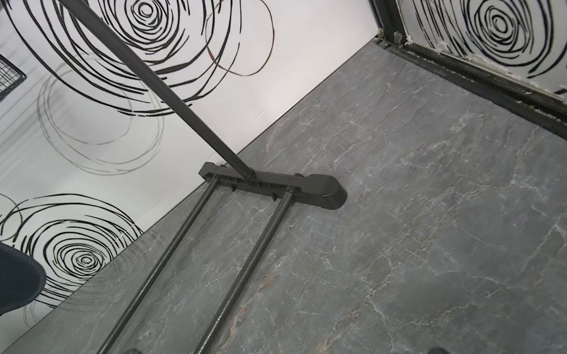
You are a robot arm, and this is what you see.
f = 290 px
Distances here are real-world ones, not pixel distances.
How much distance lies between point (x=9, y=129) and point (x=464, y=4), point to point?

My estimate is 69.7 cm.

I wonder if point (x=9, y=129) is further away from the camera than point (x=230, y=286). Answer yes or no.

Yes

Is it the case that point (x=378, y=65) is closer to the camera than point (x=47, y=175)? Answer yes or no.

Yes

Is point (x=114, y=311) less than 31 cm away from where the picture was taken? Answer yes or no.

No

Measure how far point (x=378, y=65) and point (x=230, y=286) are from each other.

They're about 35.8 cm apart.

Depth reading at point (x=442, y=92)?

Approximately 32.8 cm.

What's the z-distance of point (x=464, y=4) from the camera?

Point (x=464, y=4) sits about 34.4 cm away.

